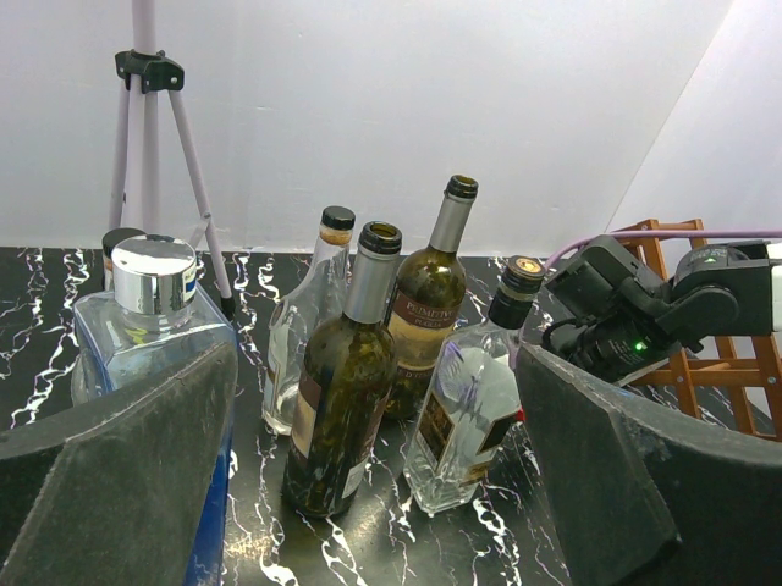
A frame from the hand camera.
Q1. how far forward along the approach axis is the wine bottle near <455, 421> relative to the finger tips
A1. Approx. 10.2 cm.

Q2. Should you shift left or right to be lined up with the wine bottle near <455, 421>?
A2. The wine bottle near <455, 421>? right.

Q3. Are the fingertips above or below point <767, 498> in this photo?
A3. In the photo, the fingertips are above point <767, 498>.

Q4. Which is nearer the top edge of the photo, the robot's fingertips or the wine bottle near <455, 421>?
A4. The robot's fingertips are closer to the top edge than the wine bottle near <455, 421>.

